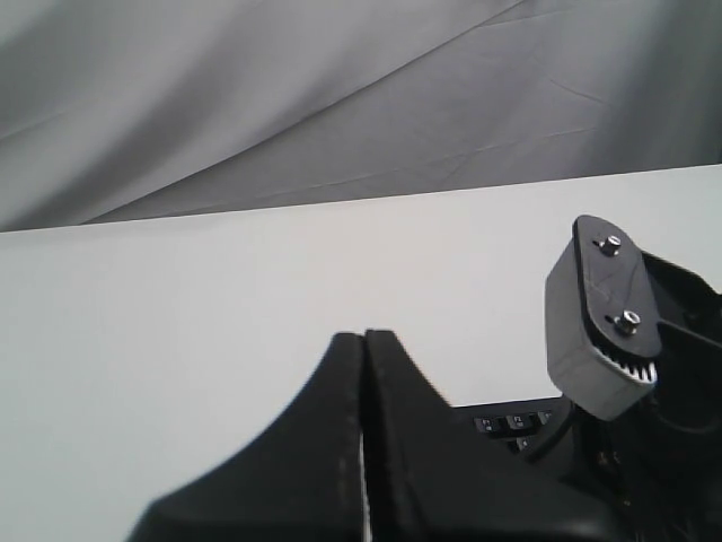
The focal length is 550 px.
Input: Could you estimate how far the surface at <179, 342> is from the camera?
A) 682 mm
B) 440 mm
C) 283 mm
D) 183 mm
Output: B
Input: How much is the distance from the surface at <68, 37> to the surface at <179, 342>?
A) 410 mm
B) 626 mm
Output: B
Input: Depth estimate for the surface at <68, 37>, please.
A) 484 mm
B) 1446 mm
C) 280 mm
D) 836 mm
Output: D
